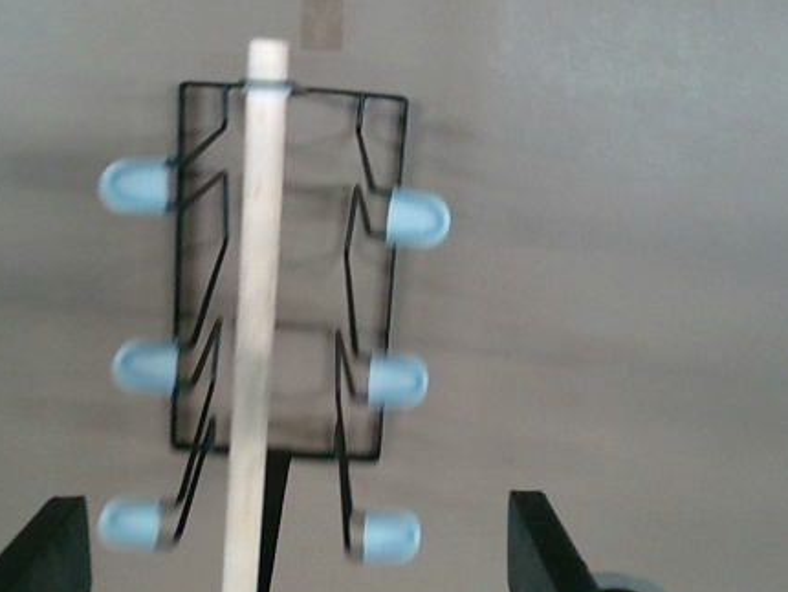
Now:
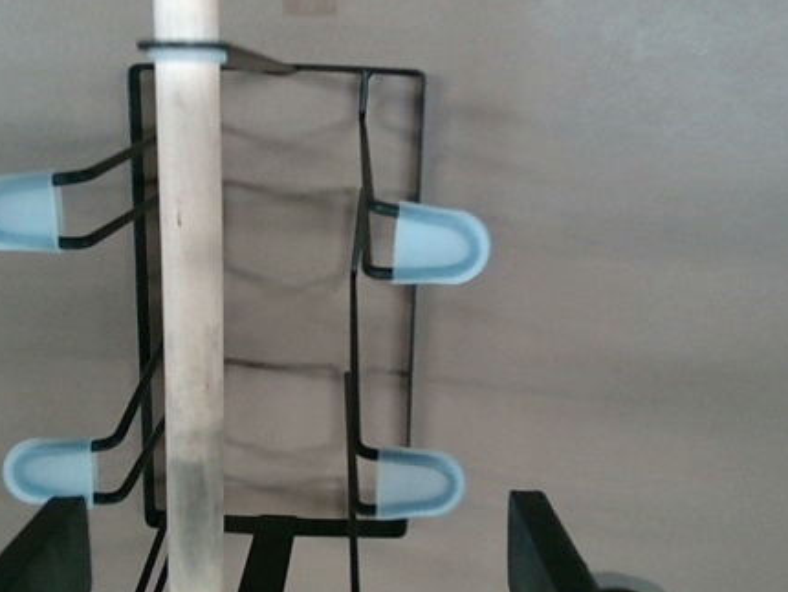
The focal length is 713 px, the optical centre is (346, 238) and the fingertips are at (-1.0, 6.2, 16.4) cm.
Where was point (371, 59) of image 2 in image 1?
[366, 86]
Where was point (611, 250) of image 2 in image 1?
[545, 241]
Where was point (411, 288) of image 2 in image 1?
[390, 266]
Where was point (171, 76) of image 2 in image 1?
[258, 100]
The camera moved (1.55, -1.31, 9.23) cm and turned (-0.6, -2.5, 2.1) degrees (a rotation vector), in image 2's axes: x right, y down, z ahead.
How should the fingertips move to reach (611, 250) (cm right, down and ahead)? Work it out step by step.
In image 1: (545, 241)
Lens distortion: small
With the camera's turn undone = (545, 241) rotated by (0.6, 2.5, -2.1) degrees = (579, 226)
Shift in x = 579 - 611 = -32 px
Pixels from centre = 579 - 346 = 233 px
Depth = (focal length · move right - pixels from centre · move ahead) / shift = (713 · 1.55 - 233 · 9.23) / (-32) = (1105.15 - 2150.59) / (-32) = -1045.44 / (-32) = 32.7 cm
Right of the camera = (x - centre x) · depth / focal length = (611 - 346) · 32.7 / 713 = 12.2 cm
Down from the camera = (y - centre y) · depth / focal length = (250 - 238) · 32.7 / 713 = 0.6 cm
From the fingertips = (right, down, depth) - fingertips = (12.2, 0.6, 32.7) - (-1.0, 6.2, 16.4) = (13.2, -5.6, 16.3) cm
Between the fingers? no
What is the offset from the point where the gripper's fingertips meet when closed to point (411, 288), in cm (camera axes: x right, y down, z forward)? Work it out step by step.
In image 1: (390, 266)
Lens distortion: small
With the camera's turn undone = (390, 266) rotated by (0.6, 2.5, -2.1) degrees = (422, 256)
Shift in y = 256 - 288 = -32 px
Pixels from centre = 256 - 238 = 18 px
Depth = (focal length · move down - pixels from centre · move ahead) / shift = (713 · (-1.31) - 18 · 9.23) / (-32) = (-934.03 - 166.14) / (-32) = -1100.17 / (-32) = 34.4 cm
Right of the camera = (x - centre x) · depth / focal length = (411 - 346) · 34.4 / 713 = 3.1 cm
Down from the camera = (y - centre y) · depth / focal length = (288 - 238) · 34.4 / 713 = 2.4 cm
From the fingertips = (right, down, depth) - fingertips = (3.1, 2.4, 34.4) - (-1.0, 6.2, 16.4) = (4.1, -3.8, 18.0) cm
Between the fingers? no
